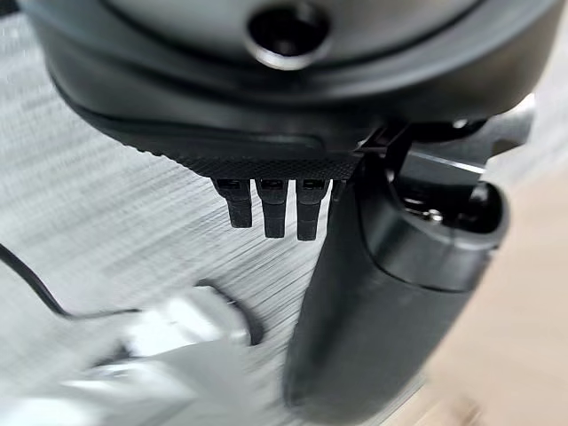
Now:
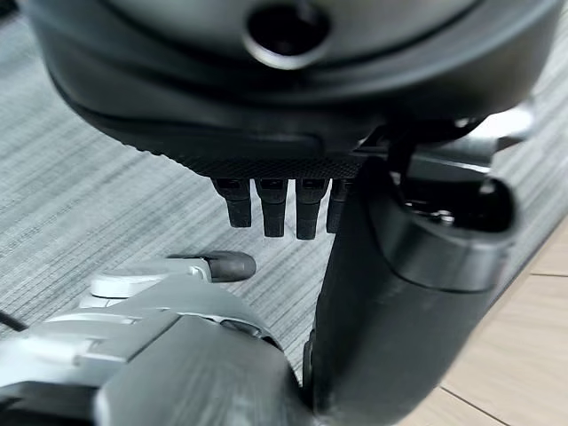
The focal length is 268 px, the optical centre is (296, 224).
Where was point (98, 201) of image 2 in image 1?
hidden
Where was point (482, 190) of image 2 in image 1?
on the gripper
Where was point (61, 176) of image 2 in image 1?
hidden
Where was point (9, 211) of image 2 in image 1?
[37, 118]
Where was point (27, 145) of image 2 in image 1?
hidden
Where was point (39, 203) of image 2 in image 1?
[68, 119]
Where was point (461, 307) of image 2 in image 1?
on the gripper
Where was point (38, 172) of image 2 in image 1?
hidden
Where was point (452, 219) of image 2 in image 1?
on the gripper
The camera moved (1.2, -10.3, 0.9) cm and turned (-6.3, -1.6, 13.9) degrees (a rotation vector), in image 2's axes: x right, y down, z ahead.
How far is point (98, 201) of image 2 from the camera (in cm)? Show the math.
Match in image 1: hidden, so can't triangulate
Depth by eye ≈ 49.7 cm
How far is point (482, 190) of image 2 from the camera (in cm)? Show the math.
Match in image 1: it moves with the camera, so can't triangulate
Depth by eye ≈ 5.4 cm
